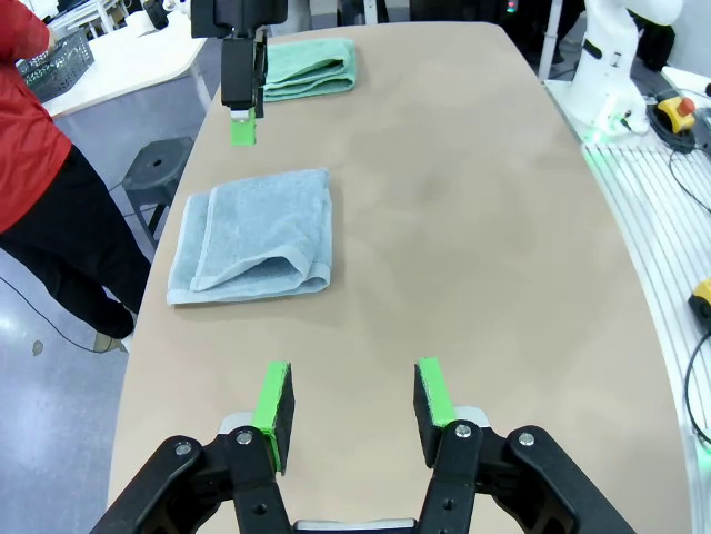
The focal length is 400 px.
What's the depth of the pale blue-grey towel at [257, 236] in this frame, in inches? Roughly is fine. 19
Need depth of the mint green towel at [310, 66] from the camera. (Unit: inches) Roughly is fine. 24
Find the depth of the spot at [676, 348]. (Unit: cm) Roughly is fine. 47
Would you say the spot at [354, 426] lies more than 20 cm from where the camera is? Yep.
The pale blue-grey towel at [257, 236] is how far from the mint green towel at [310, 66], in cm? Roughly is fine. 34
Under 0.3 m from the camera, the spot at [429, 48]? Nope.
